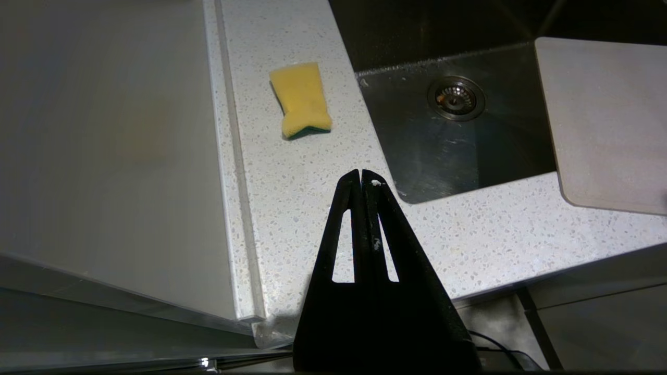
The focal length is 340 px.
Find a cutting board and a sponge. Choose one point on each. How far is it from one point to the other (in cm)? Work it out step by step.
Cutting board: pixel (605, 120), depth ≈ 39.9 cm
Sponge: pixel (301, 98), depth ≈ 38.7 cm
Gap in the image plane ≈ 36.2 cm
Depth gap = 39.9 − 38.7 = 1.2 cm
Distance = √(gap in the image plane² + depth gap²) = √(36.2² + 1.2²) = 36.2 cm
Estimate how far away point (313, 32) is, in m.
0.459
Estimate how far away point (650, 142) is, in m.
0.387
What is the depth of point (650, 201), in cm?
35.5
